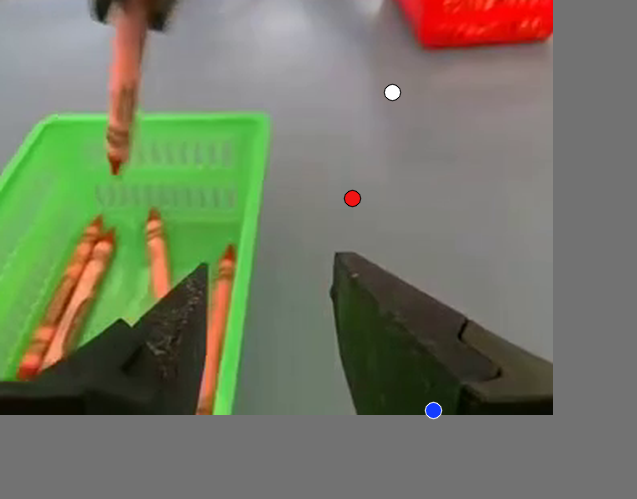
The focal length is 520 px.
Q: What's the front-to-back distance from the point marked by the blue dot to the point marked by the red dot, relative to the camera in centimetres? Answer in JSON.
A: {"result_cm": 21.3}
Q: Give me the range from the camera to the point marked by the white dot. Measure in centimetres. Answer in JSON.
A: {"result_cm": 35.0}
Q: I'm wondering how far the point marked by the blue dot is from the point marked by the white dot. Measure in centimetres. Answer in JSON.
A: {"result_cm": 30.6}
